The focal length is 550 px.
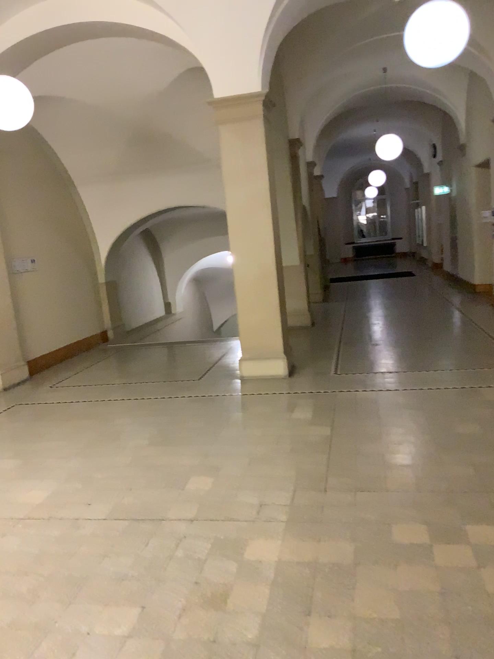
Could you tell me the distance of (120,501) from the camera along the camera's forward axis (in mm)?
3697

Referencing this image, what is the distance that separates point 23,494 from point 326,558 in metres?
2.34

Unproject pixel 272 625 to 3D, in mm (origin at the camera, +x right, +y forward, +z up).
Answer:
(119, 2408, -1339)

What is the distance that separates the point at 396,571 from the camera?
2.69m

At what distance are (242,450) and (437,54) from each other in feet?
11.6

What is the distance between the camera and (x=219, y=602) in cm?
260

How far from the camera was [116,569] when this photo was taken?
294 centimetres

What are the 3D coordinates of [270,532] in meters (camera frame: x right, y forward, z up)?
(0.14, 3.15, -1.22)

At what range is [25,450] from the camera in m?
4.86

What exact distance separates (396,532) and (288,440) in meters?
1.59

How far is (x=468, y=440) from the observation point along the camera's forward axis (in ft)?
13.7

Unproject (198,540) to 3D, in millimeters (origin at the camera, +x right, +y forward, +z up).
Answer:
(-275, 3139, -1256)

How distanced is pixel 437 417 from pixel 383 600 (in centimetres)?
245

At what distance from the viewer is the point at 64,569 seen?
2.99 metres

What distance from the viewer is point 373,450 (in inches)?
163

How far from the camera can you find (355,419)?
4.80m
